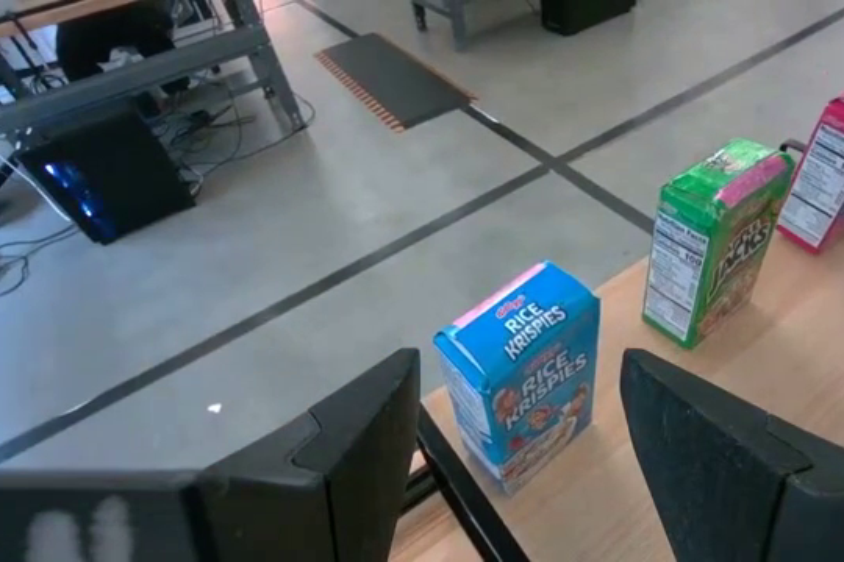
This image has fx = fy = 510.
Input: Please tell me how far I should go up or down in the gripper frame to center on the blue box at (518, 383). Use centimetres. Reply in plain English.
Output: To line the gripper up with the blue box at (518, 383) in its own frame, it must move 6.5 cm down.
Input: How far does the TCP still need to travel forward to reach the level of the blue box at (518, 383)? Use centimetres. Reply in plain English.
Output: Counting only the direction the gripper points, the blue box at (518, 383) is ahead of the jaw tips by 10.6 cm.
